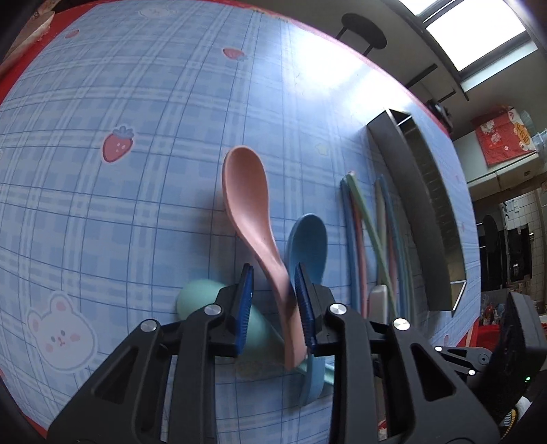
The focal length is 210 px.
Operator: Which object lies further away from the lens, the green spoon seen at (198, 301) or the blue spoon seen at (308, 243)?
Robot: blue spoon
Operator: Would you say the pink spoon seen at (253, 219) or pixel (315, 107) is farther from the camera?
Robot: pixel (315, 107)
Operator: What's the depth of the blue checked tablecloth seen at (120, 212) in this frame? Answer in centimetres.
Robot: 11.3
